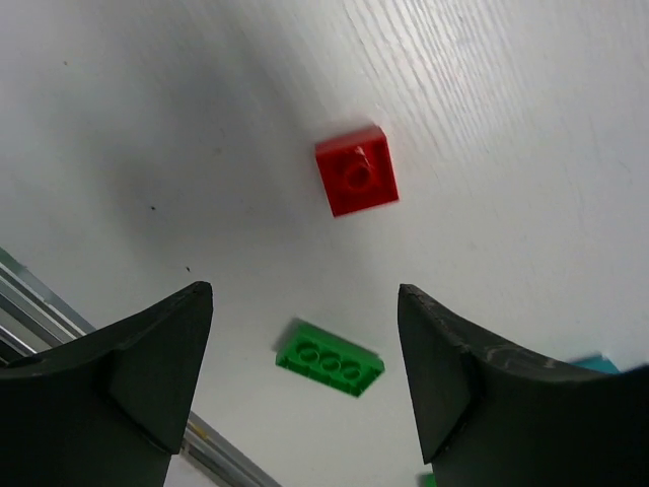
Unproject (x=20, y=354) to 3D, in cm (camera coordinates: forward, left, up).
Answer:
(26.0, 19.6, -7.1)

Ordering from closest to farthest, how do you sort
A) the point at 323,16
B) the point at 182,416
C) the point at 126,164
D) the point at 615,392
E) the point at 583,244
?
the point at 615,392, the point at 182,416, the point at 323,16, the point at 126,164, the point at 583,244

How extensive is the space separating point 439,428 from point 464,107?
14.7 centimetres

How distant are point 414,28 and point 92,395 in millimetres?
175

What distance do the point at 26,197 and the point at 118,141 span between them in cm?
6.2

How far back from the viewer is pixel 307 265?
0.23 m

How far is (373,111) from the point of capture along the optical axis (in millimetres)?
186

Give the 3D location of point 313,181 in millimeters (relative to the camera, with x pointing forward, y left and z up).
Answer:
(203, 2, 34)

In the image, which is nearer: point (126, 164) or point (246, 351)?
point (126, 164)

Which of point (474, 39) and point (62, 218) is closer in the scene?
point (474, 39)

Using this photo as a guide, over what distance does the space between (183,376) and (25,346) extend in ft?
0.68

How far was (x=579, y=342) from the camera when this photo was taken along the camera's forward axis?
26.4 cm

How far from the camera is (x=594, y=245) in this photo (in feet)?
0.74

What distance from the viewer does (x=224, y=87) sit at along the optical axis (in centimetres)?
17.9

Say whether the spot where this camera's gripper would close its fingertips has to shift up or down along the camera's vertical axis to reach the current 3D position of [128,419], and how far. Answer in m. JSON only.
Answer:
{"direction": "down", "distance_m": 0.021}

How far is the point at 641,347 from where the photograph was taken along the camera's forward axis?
267 mm

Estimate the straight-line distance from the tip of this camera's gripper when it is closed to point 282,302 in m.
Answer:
0.10

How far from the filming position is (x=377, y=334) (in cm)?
25.6

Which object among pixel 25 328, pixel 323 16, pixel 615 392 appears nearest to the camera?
pixel 615 392

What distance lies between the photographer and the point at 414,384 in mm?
122

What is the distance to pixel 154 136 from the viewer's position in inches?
7.48

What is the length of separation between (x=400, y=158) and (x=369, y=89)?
0.121 ft

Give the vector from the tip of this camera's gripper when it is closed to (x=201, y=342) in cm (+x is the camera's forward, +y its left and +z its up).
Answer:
(-1.2, 3.5, -1.6)

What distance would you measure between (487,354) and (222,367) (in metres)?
0.22

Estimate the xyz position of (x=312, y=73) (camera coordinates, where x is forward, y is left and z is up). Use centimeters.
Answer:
(17.7, 0.2, 7.7)

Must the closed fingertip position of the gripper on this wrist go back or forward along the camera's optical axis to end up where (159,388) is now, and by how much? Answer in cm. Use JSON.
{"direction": "back", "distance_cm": 4.8}

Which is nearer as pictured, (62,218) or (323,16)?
(323,16)
